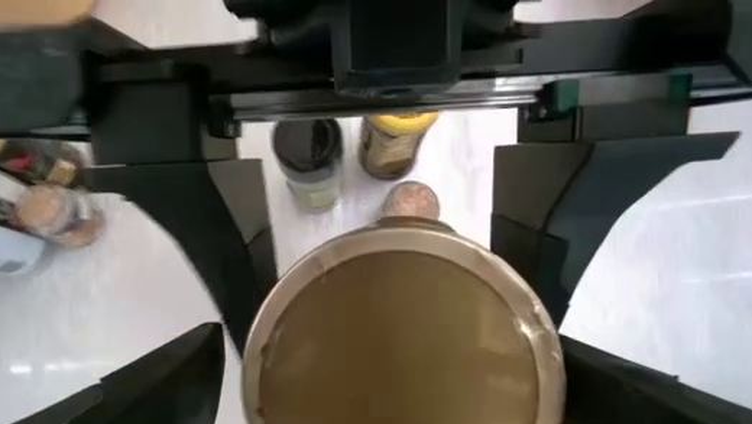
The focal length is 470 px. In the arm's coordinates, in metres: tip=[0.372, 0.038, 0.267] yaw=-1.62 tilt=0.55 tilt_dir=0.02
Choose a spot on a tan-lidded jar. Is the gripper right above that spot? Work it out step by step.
Tan-lidded jar: pixel (404, 363)
Where the gripper would land: (374, 341)
Offset right in the picture ≈ 0.004 m
Offset up in the picture ≈ -0.005 m
Picture right, in the arm's axes = (cos(yaw), sin(yaw)) = (cos(-1.62), sin(-1.62)) = (-0.049, -0.999)
Picture up, in the arm's axes = (-sin(yaw), cos(yaw)) = (0.999, -0.049)
Move = offset right × picture right + offset up × picture up = 0.004 × (-0.049, -0.999) + (-0.005) × (0.999, -0.049) = (-0.005, -0.004) m
Goal = tip + move = (0.372, 0.038) + (-0.005, -0.004) = (0.367, 0.034) m
Distance to move = √((-0.005)² + (-0.004)²) = 0.006 m
Lined up (within 0.02 m)? 0.006 < 0.02, so yes
